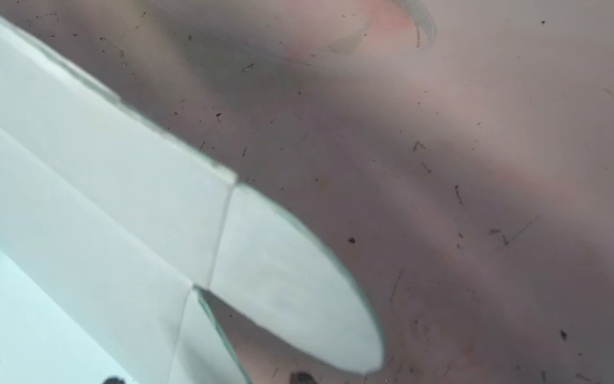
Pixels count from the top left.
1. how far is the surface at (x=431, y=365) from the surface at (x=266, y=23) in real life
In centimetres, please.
20.6 centimetres.
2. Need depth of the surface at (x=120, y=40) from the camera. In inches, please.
10.8 inches.
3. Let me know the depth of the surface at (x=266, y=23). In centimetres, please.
28.6 centimetres.
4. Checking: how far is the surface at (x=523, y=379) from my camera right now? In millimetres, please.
226 millimetres.
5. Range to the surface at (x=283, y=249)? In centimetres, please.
7.3 centimetres.
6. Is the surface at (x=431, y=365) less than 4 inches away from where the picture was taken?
No.
